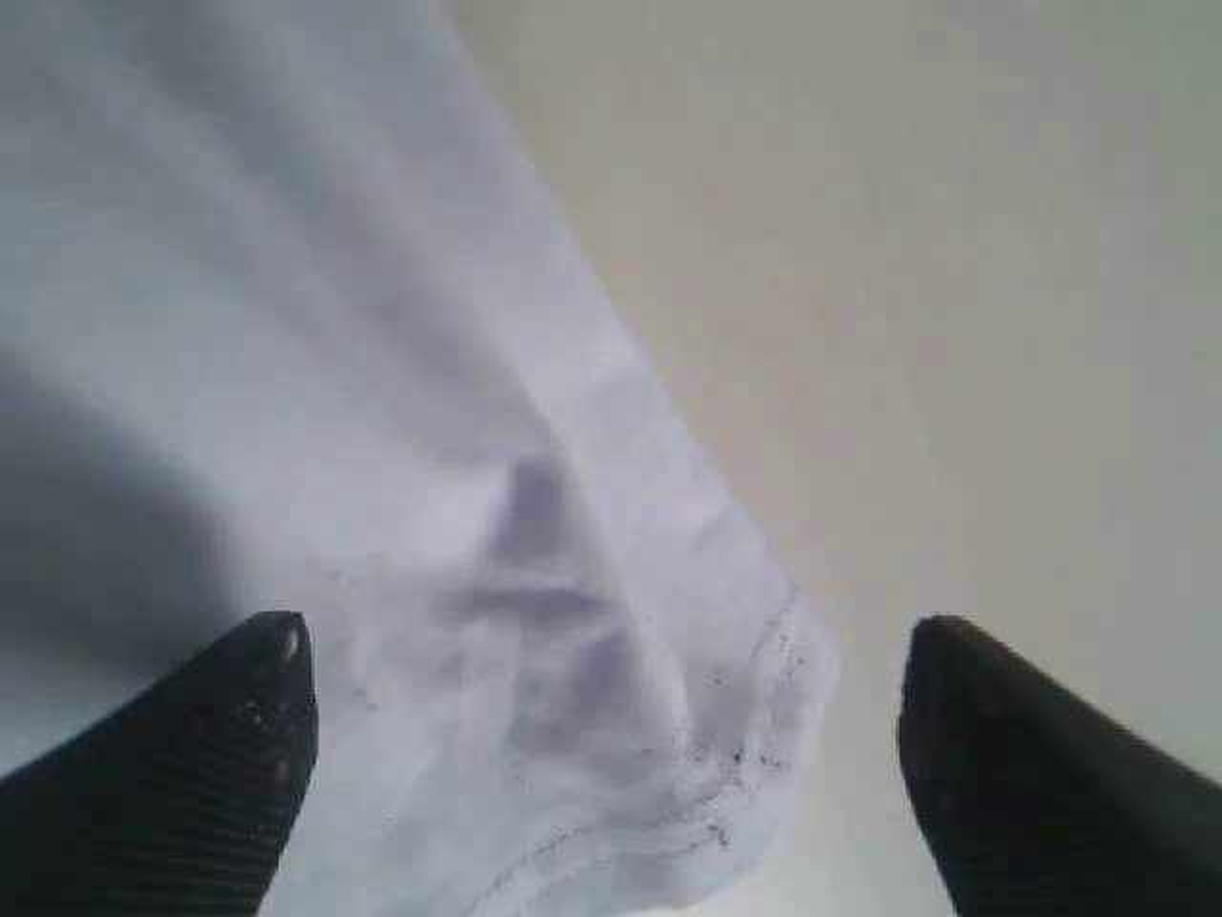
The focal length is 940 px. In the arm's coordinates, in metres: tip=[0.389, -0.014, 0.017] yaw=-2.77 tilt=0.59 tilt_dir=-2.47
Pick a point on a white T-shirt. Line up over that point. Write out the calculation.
White T-shirt: pixel (325, 377)
Where the gripper would land: (469, 577)
Gap right in the picture ≈ -0.021 m
Gap up in the picture ≈ 0.034 m
Picture right, in the arm's axes = (cos(yaw), sin(yaw)) = (cos(-2.77), sin(-2.77)) = (-0.932, -0.363)
Picture up, in the arm's axes = (-sin(yaw), cos(yaw)) = (0.363, -0.932)
Move = gap right × picture right + gap up × picture up = -0.021 × (-0.932, -0.363) + 0.034 × (0.363, -0.932) = (0.032, -0.024) m
New position = tip + move = (0.389, -0.014) + (0.032, -0.024) = (0.421, -0.038) m
Length of the move = √(0.032² + (-0.024)²) = 0.040 m
Already lined up (within 0.02 m)? 0.040 ≥ 0.02, so no
